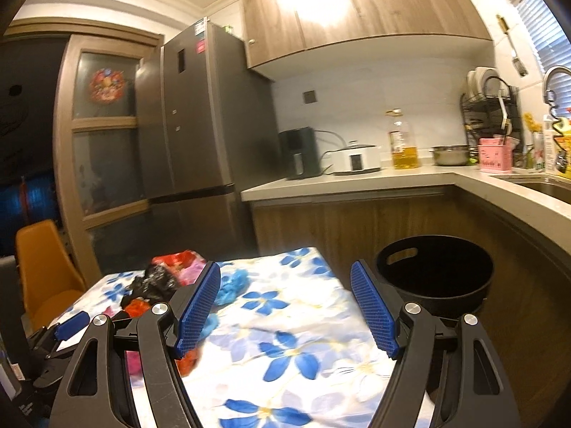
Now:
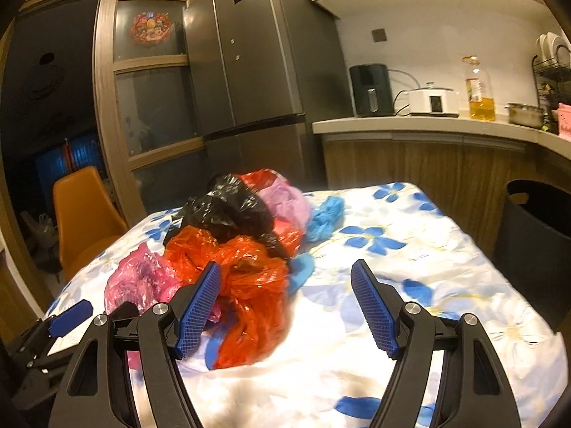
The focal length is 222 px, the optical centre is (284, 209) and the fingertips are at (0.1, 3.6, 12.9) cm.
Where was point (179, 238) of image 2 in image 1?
[130, 306]
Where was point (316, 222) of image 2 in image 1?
[223, 291]
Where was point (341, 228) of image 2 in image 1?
[243, 294]
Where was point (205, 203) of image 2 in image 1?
[145, 282]
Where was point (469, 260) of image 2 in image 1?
[338, 314]
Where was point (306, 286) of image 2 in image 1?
[211, 335]
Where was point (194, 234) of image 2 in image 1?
[139, 304]
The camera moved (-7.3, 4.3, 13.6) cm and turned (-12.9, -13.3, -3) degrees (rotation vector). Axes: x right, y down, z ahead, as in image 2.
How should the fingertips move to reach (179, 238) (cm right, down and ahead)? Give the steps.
Match in image 1: (130, 306)
Lens distortion: too large to triangulate
Depth ≈ 17.5 cm
Right of the camera ≈ -9.1 cm
Down from the camera ≈ 2.5 cm
From the fingertips = (right, down, depth) - fingertips = (-9.1, 2.5, 17.5) - (0.1, 3.6, 12.9) = (-9.2, -1.1, 4.6) cm
If I closed now, would that point be between the fingertips? no
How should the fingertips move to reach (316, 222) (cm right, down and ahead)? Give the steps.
Match in image 1: (223, 291)
Lens distortion: too large to triangulate
Depth ≈ 31.6 cm
Right of the camera = (x - centre x) · depth / focal length = (316 - 284) · 31.6 / 222 = 4.6 cm
Down from the camera = (y - centre y) · depth / focal length = (222 - 209) · 31.6 / 222 = 1.9 cm
From the fingertips = (right, down, depth) - fingertips = (4.6, 1.9, 31.6) - (0.1, 3.6, 12.9) = (4.5, -1.7, 18.7) cm
If I closed now, would that point be between the fingertips? no
